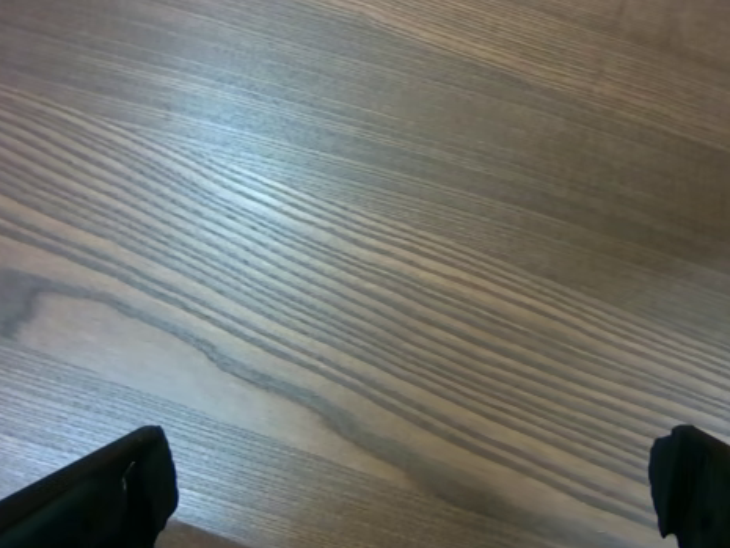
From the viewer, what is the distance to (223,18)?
354 millimetres

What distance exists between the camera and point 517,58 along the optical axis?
329mm

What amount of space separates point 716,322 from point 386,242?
0.214 m

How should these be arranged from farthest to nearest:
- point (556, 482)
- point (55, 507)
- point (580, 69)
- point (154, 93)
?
point (154, 93) → point (580, 69) → point (556, 482) → point (55, 507)

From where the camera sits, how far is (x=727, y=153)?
0.307 metres

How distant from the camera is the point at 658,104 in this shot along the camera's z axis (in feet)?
1.035

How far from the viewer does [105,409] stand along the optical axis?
334 millimetres

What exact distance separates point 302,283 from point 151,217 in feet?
0.353

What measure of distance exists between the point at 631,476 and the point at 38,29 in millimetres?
484

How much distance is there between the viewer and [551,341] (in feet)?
1.008

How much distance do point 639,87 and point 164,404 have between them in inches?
14.46

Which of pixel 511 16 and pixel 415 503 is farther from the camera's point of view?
pixel 511 16

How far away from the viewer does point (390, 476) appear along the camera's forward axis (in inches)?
12.17

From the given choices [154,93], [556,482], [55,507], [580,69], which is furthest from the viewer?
[154,93]

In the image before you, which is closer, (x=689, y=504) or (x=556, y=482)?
(x=689, y=504)

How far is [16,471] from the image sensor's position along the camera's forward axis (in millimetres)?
335

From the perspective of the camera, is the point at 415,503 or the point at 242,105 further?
the point at 242,105

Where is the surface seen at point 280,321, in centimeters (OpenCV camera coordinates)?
(-5.2, 3.0, 32.8)

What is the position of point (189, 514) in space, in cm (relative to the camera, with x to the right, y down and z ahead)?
(-10.5, 14.6, 32.0)

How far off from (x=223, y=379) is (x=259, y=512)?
0.274ft

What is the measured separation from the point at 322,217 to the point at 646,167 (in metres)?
0.212

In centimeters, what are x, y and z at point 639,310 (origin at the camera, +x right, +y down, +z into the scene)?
(17.3, 2.3, 30.3)

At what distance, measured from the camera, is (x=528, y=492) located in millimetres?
299
